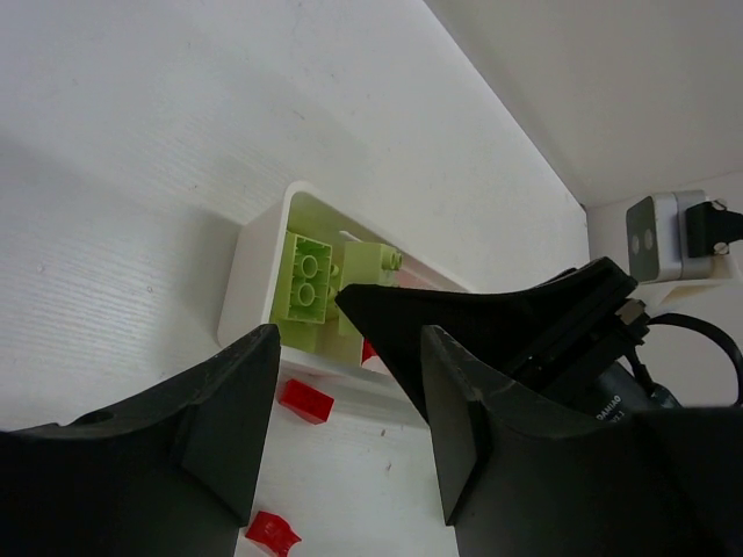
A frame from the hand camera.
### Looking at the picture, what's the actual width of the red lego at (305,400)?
1.8 centimeters

